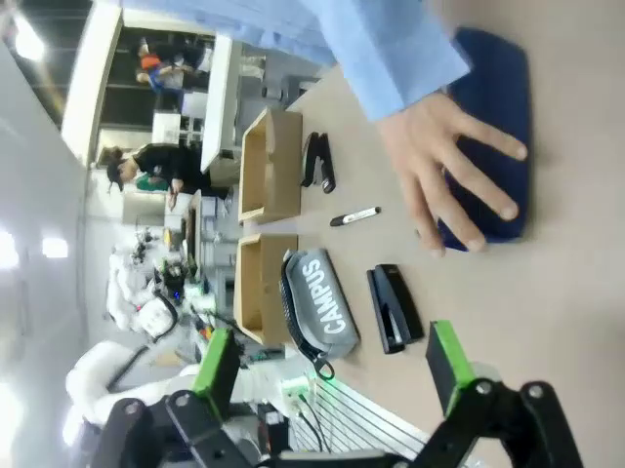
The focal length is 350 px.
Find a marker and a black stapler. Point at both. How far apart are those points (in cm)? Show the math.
Marker: at (344, 219), depth ≈ 58.8 cm
Black stapler: at (400, 326), depth ≈ 42.1 cm
Offset across the image ≈ 15.3 cm
Depth offset = 58.8 - 42.1 = 16.7 cm
Total distance = √(offset across the image² + depth offset²) = √(15.3² + 16.7²) = 22.6 cm
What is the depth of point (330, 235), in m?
0.649
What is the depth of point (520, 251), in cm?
30.4
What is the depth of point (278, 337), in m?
0.748
